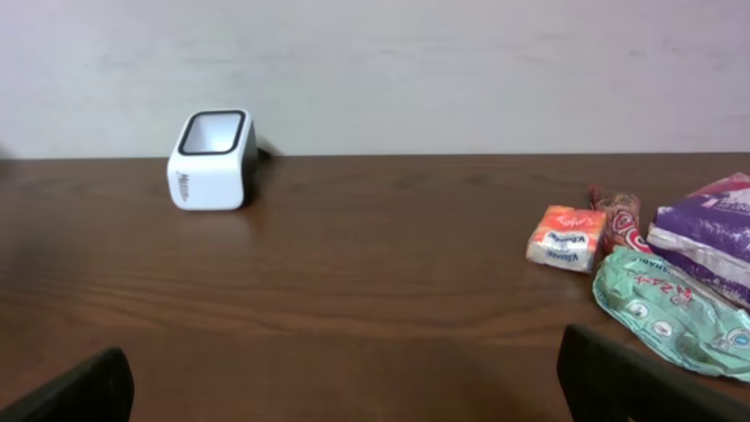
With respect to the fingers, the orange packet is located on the right.
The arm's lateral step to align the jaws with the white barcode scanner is 14cm left.
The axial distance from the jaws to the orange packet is 25cm.
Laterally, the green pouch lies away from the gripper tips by 24cm right.
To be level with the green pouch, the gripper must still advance 15cm.
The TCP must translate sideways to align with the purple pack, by 29cm right.
